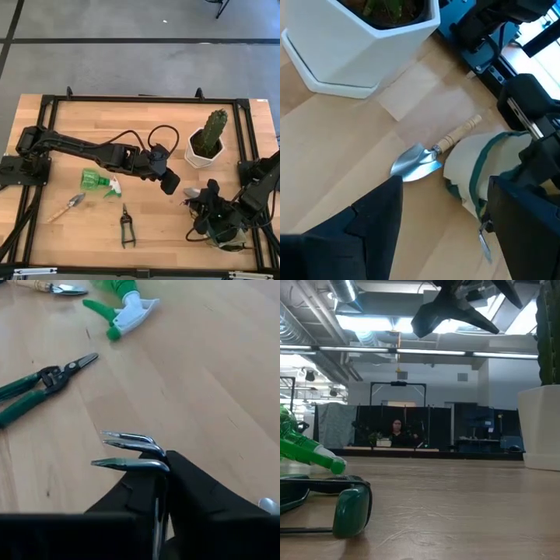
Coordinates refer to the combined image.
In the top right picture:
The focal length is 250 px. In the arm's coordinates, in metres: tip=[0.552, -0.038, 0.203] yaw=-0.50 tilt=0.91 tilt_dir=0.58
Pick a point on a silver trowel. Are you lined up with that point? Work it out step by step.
Silver trowel: at (427, 158)
Where the gripper would land if lowered straight down: (335, 226)
Error right in the image ≈ 0.106 m
Error up in the image ≈ 0.092 m
Image right, in the arm's axes = (cos(yaw), sin(yaw)) = (cos(-0.50), sin(-0.50)) = (0.878, -0.479)
Image up, in the arm's axes = (-sin(yaw), cos(yaw)) = (0.479, 0.878)
Move = error right × image right + error up × image up = 0.106 × (0.878, -0.479) + 0.092 × (0.479, 0.878) = (0.137, 0.030) m
Target = tip + move = (0.552, -0.038) + (0.137, 0.030) = (0.689, -0.008) m
Length of the move = √(0.137² + 0.030²) = 0.140 m
Lined up (within 0.02 m)? 0.140 ≥ 0.02, so no
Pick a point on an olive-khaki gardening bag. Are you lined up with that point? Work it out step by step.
Olive-khaki gardening bag: at (477, 173)
Where the gripper would land if lowered straight down: (335, 226)
Error right in the image ≈ 0.118 m
Error up in the image ≈ 0.052 m
Image right, in the arm's axes = (cos(yaw), sin(yaw)) = (cos(-0.50), sin(-0.50)) = (0.878, -0.479)
Image up, in the arm's axes = (-sin(yaw), cos(yaw)) = (0.479, 0.878)
Move = error right × image right + error up × image up = 0.118 × (0.878, -0.479) + 0.052 × (0.479, 0.878) = (0.129, -0.011) m
Target = tip + move = (0.552, -0.038) + (0.129, -0.011) = (0.681, -0.049) m
Length of the move = √(0.129² + (-0.011)²) = 0.129 m
Lined up (within 0.02 m)? 0.129 ≥ 0.02, so no
